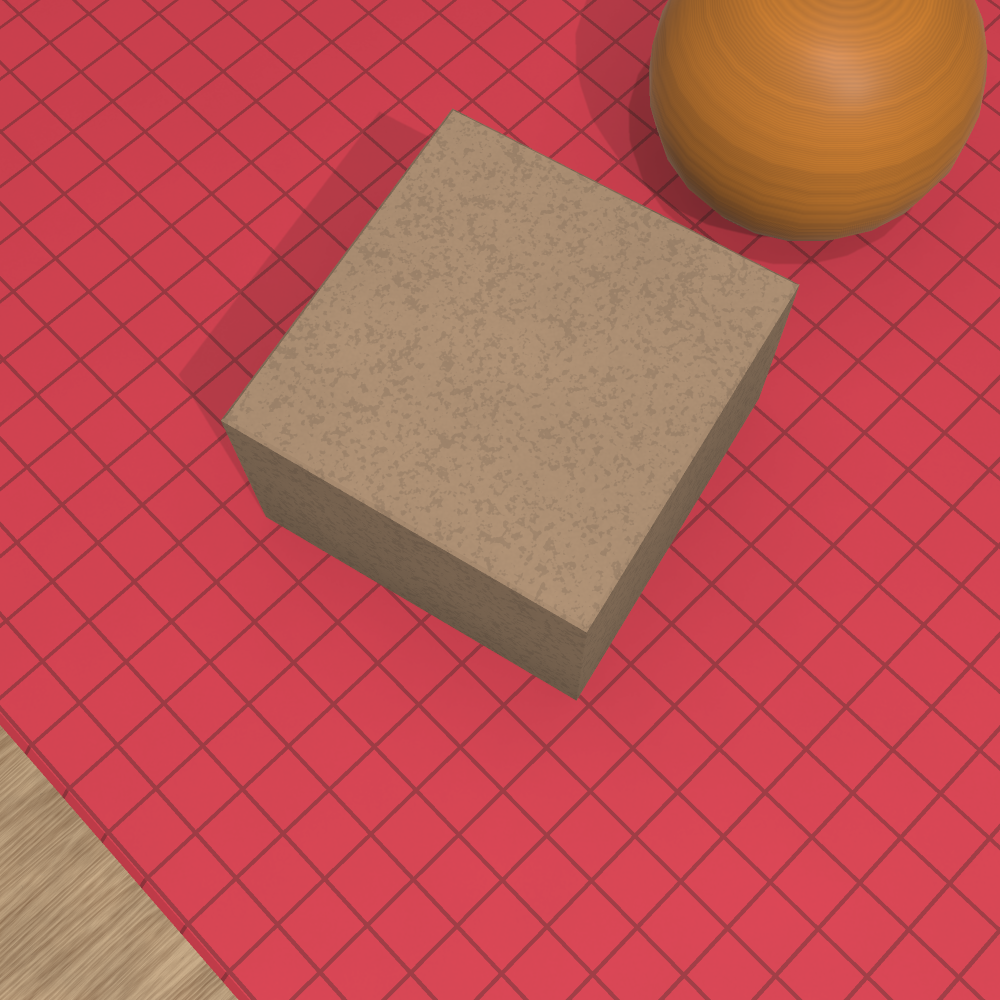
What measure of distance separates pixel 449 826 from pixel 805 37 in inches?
7.72

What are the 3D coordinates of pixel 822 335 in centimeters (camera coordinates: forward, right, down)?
(38.0, 8.4, -4.3)

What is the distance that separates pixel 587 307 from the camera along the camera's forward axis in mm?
316

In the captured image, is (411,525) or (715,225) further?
(715,225)

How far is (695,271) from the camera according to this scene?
0.32 meters

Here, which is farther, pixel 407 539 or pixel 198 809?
pixel 198 809

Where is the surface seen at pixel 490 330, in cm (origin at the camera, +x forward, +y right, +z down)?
(31.5, -0.2, -3.7)

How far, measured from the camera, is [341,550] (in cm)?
34.8

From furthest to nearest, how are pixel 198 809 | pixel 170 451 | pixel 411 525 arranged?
pixel 170 451, pixel 198 809, pixel 411 525

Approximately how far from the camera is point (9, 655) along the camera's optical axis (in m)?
0.35

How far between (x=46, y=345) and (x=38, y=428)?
2.4 cm

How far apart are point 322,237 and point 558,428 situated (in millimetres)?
119

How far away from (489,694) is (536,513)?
2.57 inches

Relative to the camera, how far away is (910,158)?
1.109ft

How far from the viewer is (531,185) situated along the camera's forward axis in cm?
32.8

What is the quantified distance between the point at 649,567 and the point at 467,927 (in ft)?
0.30

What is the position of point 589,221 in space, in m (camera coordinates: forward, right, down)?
(0.324, 0.020, -0.062)

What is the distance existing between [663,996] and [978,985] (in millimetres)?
70

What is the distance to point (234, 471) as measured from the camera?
1.209ft

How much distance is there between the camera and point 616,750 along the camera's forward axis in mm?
342

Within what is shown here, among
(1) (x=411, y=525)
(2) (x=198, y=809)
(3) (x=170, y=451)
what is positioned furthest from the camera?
(3) (x=170, y=451)

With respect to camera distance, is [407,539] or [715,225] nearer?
[407,539]

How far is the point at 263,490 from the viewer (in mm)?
341
